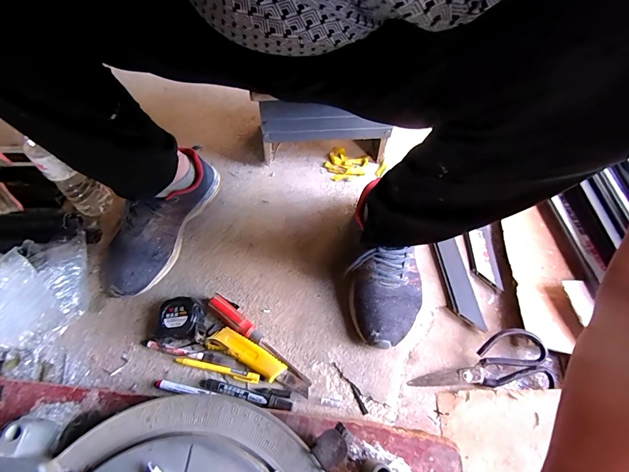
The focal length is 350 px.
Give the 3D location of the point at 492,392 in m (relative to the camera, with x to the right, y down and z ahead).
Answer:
(0.250, 0.221, 0.488)

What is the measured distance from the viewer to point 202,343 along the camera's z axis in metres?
0.517

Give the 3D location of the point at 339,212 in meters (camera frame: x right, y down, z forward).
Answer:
(0.049, -0.046, 0.672)

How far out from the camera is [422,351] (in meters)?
0.536

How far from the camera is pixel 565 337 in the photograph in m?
0.517

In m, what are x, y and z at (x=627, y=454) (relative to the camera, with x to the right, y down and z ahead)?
(0.202, 0.141, 0.224)

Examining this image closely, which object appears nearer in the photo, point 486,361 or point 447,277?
point 486,361

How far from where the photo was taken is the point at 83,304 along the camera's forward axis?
54.5 cm

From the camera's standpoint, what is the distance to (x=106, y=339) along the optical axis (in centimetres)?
53.5

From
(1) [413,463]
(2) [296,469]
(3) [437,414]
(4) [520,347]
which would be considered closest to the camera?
(2) [296,469]

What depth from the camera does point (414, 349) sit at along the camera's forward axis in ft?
1.766

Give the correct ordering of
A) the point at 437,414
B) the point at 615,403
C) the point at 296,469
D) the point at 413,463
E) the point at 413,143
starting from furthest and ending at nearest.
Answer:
the point at 413,143 > the point at 437,414 > the point at 413,463 > the point at 296,469 > the point at 615,403

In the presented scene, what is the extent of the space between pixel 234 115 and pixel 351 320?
1.749 ft

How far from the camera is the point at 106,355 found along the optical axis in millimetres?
523

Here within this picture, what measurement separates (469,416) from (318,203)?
428 millimetres

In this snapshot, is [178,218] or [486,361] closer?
[486,361]

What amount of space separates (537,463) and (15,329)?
70.8 centimetres

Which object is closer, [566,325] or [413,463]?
[413,463]

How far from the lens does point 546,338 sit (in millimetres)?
527

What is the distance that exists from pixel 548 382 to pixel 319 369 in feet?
1.088

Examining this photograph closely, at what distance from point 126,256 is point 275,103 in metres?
0.353

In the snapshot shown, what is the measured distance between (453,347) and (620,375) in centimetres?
32.1

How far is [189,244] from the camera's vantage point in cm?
62.5
